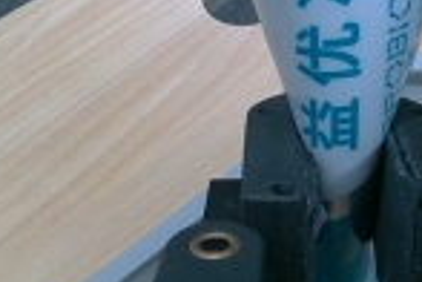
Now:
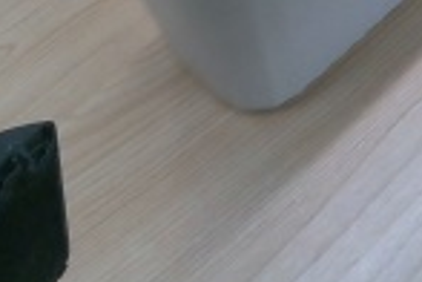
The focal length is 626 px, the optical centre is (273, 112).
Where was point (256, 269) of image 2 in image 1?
out of view
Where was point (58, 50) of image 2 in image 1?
out of view
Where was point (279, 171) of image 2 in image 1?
out of view
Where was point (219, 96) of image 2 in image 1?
out of view
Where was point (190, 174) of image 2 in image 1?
out of view
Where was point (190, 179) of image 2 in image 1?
out of view
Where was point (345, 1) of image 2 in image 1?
out of view
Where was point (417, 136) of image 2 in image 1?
out of view
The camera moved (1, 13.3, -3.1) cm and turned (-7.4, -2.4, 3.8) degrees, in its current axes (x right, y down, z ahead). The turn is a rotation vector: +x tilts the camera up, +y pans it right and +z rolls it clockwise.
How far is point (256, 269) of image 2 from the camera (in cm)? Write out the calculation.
Same point in image 1: out of view, so can't triangulate
Depth: about 21.8 cm
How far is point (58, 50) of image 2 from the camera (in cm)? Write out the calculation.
Same point in image 1: out of view, so can't triangulate
Depth: about 27.2 cm
